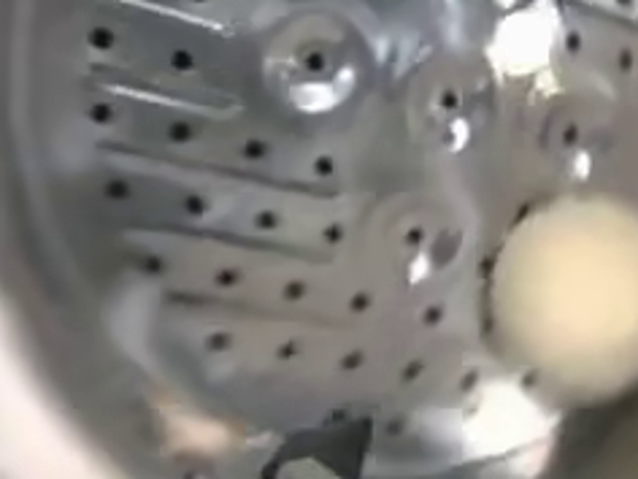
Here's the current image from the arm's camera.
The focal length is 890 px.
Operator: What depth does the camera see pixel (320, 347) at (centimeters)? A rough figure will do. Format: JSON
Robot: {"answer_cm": 34}
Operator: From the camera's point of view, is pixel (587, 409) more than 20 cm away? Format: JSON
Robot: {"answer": true}
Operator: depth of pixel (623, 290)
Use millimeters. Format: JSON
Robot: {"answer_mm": 314}
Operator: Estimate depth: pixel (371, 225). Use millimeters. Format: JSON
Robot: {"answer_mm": 328}
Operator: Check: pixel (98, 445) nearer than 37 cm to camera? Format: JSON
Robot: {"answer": true}
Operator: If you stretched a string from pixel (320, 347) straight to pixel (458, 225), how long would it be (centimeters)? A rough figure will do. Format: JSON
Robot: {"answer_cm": 7}
